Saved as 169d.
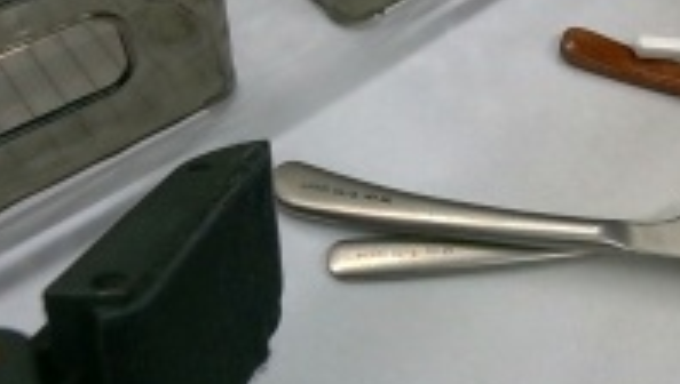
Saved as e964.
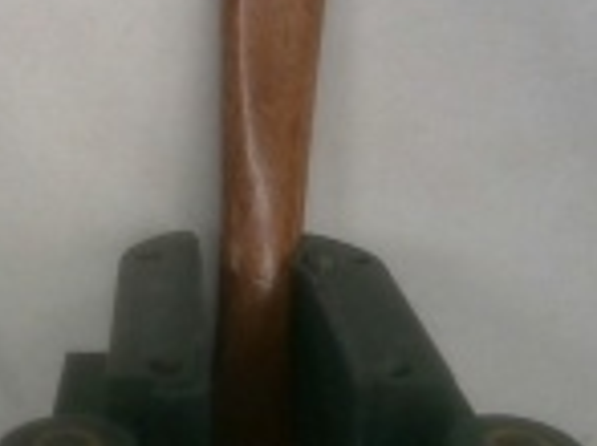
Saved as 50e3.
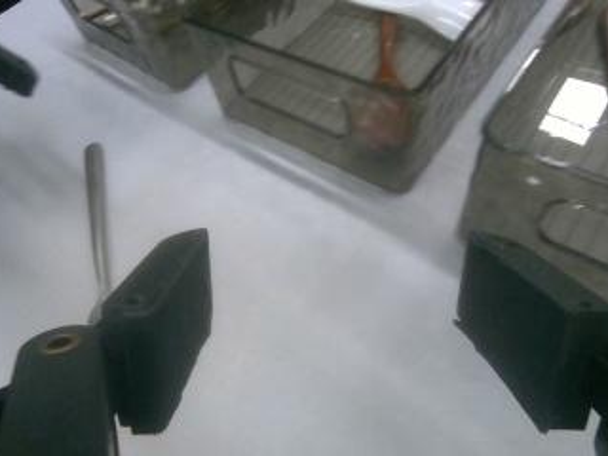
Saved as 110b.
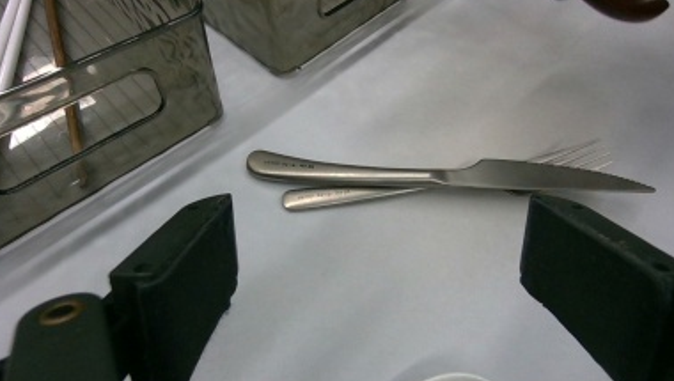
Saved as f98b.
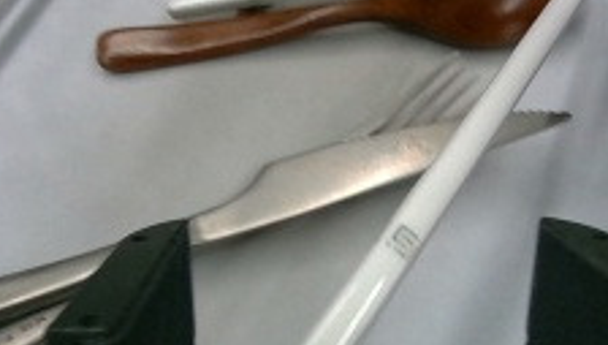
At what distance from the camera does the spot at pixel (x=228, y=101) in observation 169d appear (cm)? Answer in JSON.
{"value_cm": 26.5}

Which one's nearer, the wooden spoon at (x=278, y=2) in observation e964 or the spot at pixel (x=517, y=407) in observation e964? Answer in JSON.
{"value": "wooden spoon at (x=278, y=2) in observation e964"}

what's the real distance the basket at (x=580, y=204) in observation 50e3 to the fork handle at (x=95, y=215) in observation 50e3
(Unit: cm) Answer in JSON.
{"value_cm": 26.3}

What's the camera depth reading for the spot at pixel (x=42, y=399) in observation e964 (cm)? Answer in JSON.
{"value_cm": 10.7}

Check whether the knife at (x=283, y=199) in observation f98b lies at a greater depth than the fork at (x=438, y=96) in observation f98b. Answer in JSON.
{"value": false}

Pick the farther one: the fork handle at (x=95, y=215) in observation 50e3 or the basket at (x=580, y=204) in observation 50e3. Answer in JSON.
{"value": "fork handle"}

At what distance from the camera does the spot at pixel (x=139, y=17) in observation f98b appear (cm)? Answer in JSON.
{"value_cm": 23.7}

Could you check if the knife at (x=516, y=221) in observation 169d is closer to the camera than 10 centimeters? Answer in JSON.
{"value": false}

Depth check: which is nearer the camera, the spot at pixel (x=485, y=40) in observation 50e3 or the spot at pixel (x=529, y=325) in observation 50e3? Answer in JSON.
{"value": "spot at pixel (x=529, y=325) in observation 50e3"}

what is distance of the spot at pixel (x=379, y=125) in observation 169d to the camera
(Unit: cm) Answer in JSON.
{"value_cm": 26.1}

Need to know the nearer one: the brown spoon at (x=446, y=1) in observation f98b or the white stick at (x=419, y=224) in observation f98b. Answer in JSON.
{"value": "white stick"}

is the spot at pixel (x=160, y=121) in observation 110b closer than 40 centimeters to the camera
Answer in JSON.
{"value": true}

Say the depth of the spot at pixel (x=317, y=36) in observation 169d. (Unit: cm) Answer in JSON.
{"value_cm": 28.1}

